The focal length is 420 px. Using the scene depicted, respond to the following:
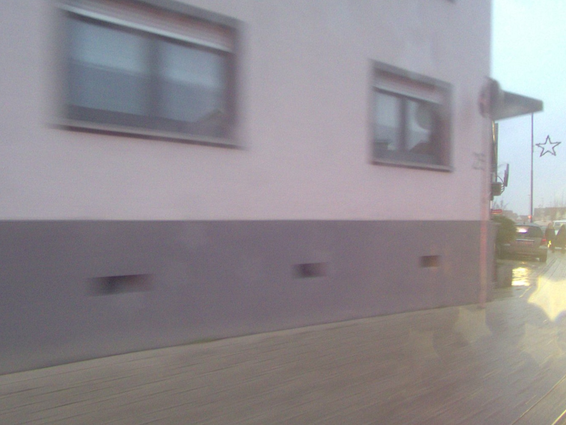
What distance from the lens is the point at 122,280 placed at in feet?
13.7

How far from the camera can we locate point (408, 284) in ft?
20.9

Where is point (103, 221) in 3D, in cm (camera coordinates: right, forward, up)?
(-172, 396, -8)

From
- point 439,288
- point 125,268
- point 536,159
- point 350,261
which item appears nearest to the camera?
point 125,268

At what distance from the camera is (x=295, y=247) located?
5.21 metres

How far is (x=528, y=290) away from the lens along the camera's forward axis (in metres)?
8.97

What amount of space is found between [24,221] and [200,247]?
5.45ft

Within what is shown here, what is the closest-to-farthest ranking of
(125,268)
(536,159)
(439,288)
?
(125,268), (439,288), (536,159)

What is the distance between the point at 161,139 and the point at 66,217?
1187mm

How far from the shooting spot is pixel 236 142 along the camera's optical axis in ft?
15.7

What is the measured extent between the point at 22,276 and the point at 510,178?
23615 millimetres

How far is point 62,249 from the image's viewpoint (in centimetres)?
373

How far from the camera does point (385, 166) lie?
623 centimetres

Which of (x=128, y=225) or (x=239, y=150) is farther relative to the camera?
(x=239, y=150)

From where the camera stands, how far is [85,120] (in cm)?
388

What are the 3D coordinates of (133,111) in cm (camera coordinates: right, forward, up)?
(-155, 431, 101)

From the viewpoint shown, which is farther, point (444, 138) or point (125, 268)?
point (444, 138)

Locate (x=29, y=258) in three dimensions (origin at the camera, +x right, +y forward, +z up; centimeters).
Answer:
(-222, 357, -39)

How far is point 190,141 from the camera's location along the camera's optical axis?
451 centimetres

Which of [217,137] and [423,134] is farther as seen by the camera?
[423,134]

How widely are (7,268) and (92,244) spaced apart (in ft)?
2.31

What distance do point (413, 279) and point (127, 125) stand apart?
4.58 metres

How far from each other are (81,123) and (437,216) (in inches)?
213
